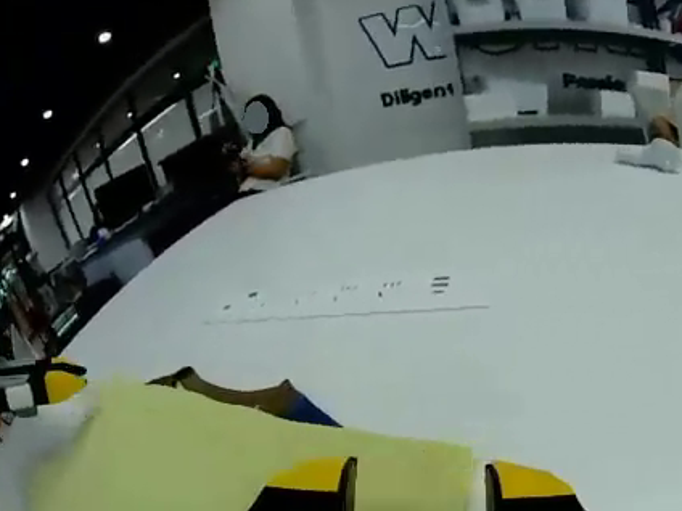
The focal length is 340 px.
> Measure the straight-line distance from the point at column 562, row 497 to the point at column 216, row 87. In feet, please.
around 8.9 feet
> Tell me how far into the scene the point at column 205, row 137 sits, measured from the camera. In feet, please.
around 9.9 feet
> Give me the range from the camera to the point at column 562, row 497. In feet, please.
around 0.2 feet
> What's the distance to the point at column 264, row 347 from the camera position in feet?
around 0.9 feet
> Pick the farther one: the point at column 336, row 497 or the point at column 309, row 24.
the point at column 309, row 24
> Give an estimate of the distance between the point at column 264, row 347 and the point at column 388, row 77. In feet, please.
around 7.9 feet
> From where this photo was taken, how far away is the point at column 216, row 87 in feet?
around 7.2 feet
